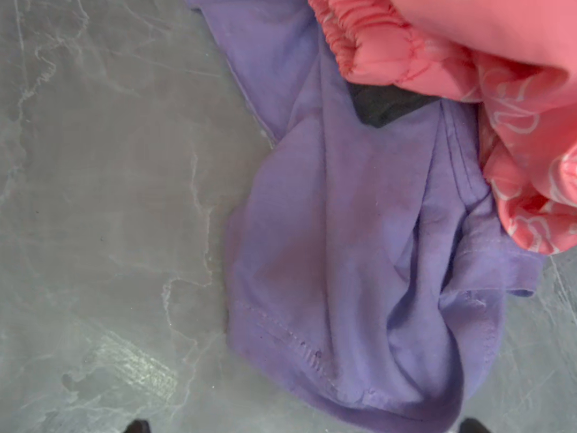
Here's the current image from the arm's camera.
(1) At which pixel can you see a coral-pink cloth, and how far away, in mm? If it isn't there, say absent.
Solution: (557, 60), 88 mm
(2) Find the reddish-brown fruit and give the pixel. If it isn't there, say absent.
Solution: absent
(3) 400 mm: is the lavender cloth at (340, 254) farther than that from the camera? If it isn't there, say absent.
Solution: No.
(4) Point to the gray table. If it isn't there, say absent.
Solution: (0, 254)
